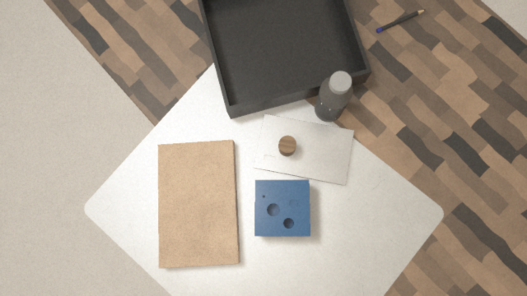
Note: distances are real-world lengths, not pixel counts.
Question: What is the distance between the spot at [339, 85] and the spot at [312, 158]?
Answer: 153 mm

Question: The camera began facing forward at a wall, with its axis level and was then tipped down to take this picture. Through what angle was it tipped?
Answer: 79°

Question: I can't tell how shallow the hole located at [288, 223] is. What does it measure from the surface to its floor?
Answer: 26 mm

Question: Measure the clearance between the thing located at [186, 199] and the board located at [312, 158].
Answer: 30 mm

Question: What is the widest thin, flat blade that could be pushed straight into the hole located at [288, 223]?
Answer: 16 mm

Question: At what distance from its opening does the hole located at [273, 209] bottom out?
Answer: 19 mm

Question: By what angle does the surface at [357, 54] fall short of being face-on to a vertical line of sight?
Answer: 88°

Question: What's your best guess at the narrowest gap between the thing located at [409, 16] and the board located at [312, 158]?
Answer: 187 mm

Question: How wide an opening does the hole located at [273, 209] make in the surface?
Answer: 20 mm

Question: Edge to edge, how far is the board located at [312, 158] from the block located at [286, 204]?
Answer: 7 mm

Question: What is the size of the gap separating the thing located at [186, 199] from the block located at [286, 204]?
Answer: 29 mm

